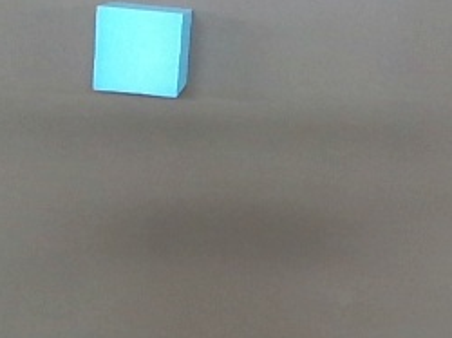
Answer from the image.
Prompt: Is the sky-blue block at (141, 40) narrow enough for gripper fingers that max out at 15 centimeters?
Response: Yes.

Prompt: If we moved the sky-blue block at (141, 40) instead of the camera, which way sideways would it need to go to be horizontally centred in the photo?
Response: Right.

